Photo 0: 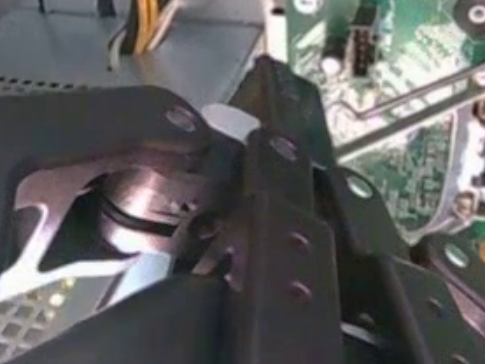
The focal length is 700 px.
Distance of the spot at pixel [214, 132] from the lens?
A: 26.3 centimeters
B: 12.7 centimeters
B
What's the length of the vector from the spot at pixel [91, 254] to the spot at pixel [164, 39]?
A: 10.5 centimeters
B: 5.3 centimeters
A
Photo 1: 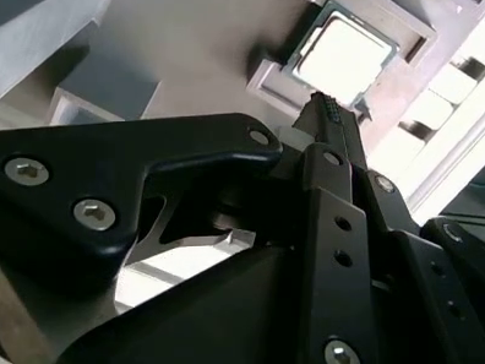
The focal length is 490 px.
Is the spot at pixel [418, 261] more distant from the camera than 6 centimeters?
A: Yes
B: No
A
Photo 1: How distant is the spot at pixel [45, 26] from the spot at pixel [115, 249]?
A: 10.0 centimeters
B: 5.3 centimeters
A
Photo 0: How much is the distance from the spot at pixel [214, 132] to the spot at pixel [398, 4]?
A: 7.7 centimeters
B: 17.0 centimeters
A
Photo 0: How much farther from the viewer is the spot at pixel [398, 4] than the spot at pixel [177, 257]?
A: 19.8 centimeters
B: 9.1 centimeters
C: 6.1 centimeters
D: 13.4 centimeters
C
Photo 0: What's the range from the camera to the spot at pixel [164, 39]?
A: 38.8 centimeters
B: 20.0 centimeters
B
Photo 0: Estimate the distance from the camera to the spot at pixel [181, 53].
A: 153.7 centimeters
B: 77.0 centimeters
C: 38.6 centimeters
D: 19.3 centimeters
D
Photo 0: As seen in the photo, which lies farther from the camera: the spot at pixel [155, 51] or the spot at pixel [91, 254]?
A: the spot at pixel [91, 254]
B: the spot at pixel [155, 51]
B
